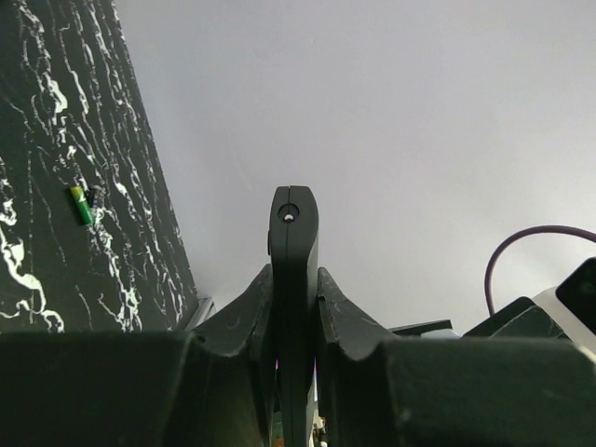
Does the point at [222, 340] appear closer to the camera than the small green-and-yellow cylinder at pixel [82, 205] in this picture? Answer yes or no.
Yes.
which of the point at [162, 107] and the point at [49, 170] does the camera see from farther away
point at [162, 107]
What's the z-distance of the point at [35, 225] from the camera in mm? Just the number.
328
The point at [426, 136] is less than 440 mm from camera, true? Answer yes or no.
No.
